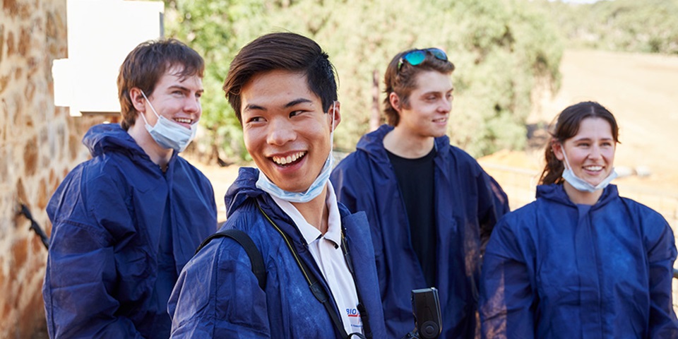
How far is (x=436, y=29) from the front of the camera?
17.9 metres

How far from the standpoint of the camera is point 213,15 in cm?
1450

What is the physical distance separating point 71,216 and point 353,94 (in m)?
15.9

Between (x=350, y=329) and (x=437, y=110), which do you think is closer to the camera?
(x=350, y=329)

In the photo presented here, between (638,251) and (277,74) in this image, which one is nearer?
(277,74)

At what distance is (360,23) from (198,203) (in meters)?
15.7

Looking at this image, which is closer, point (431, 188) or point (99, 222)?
point (99, 222)

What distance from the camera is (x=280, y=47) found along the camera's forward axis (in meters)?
1.80

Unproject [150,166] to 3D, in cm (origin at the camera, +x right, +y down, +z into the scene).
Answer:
(-85, -1, 316)

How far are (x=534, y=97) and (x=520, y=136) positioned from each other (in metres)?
4.13

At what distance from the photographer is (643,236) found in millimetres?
3385

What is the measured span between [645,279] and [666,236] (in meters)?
0.25

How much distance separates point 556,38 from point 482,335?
20255 mm

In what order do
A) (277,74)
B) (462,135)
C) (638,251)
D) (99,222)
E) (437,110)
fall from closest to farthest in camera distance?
(277,74)
(99,222)
(638,251)
(437,110)
(462,135)

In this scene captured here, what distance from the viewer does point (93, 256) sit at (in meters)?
2.76

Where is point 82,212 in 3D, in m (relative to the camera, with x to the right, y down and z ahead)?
(-1.04, 0.17, 2.84)

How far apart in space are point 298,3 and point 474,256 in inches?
740

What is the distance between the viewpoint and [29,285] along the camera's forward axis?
15.6ft

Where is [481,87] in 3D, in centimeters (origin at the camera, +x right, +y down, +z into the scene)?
(387, -224, 1900)

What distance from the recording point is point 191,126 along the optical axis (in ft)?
11.3

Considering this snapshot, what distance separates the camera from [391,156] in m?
3.94

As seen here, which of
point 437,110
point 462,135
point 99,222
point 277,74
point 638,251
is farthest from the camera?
point 462,135

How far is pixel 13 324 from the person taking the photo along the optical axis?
441 centimetres
